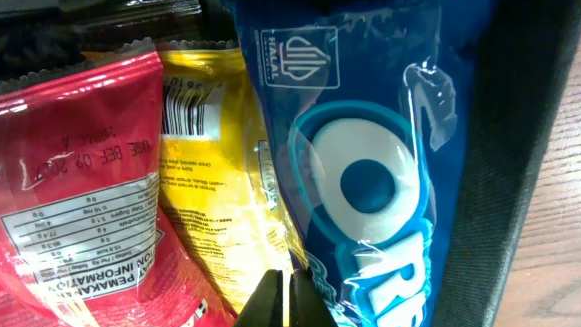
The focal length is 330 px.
**how far is it the red packet near (52, 220) to the blue Oreo pack near (363, 180)
I need it in metres.**
My estimate is 0.082 meters.

**How far back from the lens is the yellow packet near (212, 180)? I need it in metres.**
The camera is 0.103 meters from the yellow packet near (212, 180).

**How far from the yellow packet near (212, 180) is the surface at (169, 222)? I need it in metres.**
Around 0.032 meters.

**In this picture, how far from the camera is the surface at (86, 171)? I need it in metres.**
0.086 meters.

**If you measured from the camera, would the surface at (169, 222) or the red packet near (52, 220) be closer?**
It's the red packet near (52, 220).

**Looking at this photo, what's the depth of the blue Oreo pack near (363, 180)? I need it in metres.**
Roughly 0.066 meters from the viewpoint.

**The surface at (52, 171) or the surface at (213, 217): which one is nearer the camera?**
Going with the surface at (52, 171).

